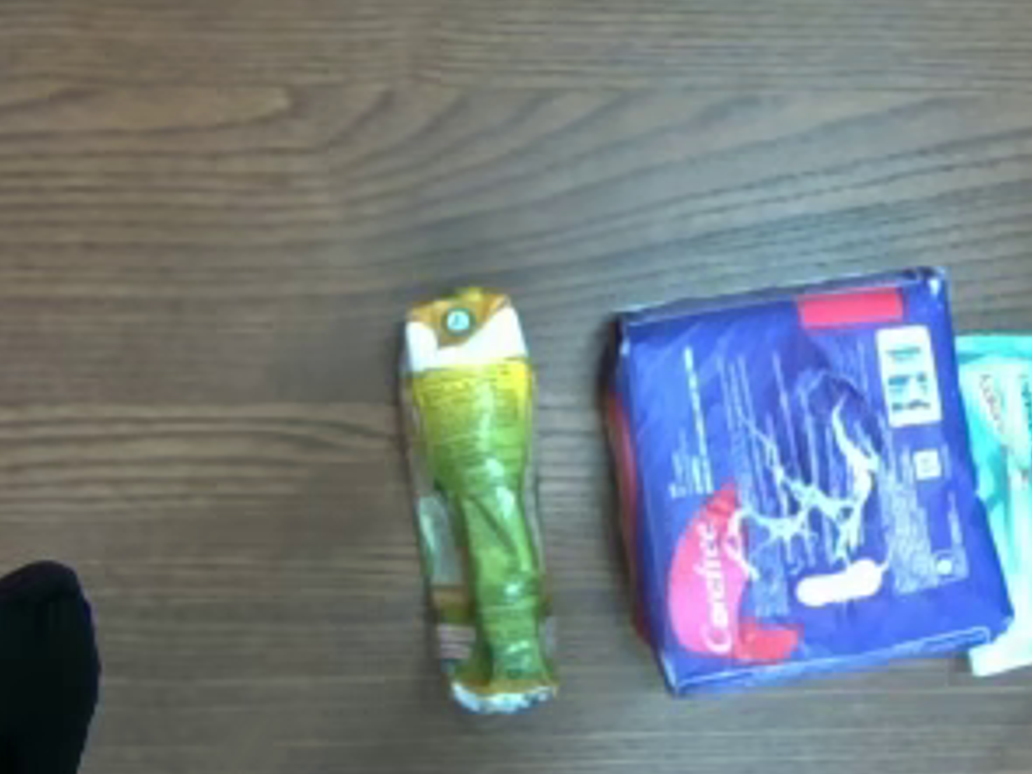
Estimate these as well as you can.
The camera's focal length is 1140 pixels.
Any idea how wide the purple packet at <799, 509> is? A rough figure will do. approximately 12 cm
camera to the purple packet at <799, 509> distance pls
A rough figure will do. approximately 38 cm
